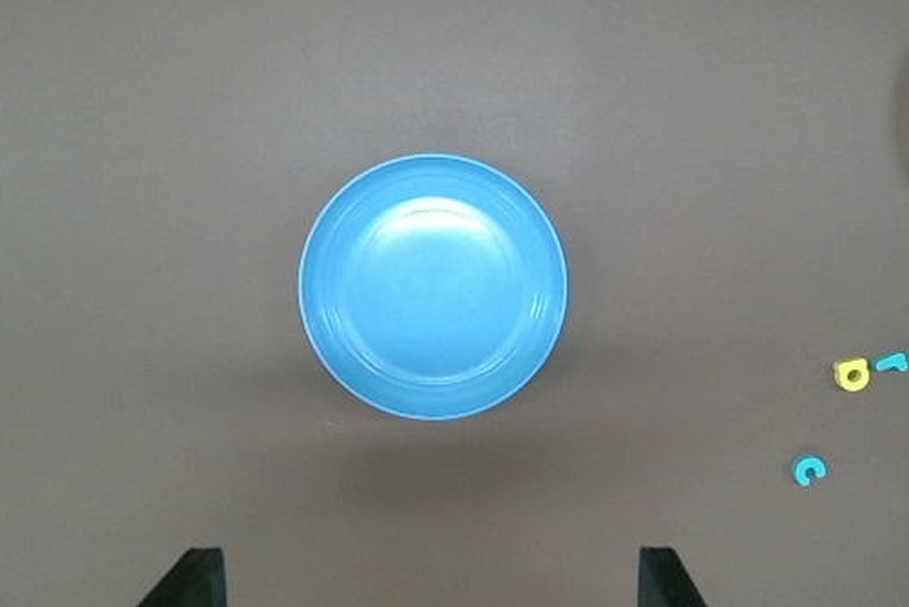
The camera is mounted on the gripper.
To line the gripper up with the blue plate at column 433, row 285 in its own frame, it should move 24 millimetres left and 39 millimetres up.
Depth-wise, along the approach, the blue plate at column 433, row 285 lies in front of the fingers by 377 millimetres.
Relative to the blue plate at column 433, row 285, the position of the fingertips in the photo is lower.
